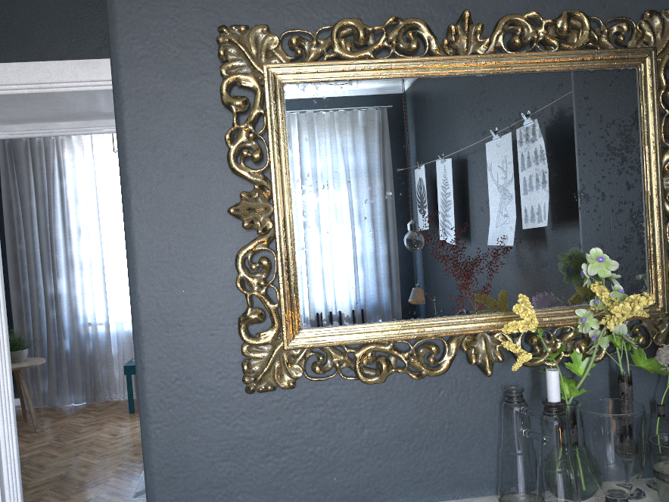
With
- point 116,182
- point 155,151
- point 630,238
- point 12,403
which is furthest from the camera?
point 116,182

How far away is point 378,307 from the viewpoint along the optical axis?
1444 millimetres

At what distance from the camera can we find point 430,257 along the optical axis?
1.45 meters

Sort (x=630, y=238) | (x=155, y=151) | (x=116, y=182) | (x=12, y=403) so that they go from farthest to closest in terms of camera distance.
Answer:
(x=116, y=182) > (x=12, y=403) > (x=630, y=238) > (x=155, y=151)

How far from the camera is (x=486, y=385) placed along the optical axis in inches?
58.9

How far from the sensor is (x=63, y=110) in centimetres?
309

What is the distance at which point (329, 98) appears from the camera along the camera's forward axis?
142cm

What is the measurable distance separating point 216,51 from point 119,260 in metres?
5.90

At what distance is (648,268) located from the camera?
4.94 ft

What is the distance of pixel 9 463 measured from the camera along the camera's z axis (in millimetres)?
3368

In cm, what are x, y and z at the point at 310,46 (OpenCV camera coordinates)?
(-5, -43, 142)

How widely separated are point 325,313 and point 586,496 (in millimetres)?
671

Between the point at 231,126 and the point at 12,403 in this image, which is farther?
the point at 12,403

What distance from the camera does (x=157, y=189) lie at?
55.6 inches

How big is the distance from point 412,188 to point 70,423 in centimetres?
568

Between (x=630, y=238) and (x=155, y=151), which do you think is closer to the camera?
(x=155, y=151)

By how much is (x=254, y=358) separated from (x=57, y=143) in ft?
20.3

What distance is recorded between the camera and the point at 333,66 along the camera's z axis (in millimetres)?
1412

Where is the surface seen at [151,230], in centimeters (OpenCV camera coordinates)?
(-38, -4, 141)

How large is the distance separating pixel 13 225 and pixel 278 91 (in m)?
6.27

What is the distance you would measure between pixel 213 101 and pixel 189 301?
0.43 m

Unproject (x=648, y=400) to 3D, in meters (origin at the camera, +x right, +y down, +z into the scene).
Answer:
(0.72, 0.34, 1.53)

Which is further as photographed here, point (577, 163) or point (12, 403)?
point (12, 403)
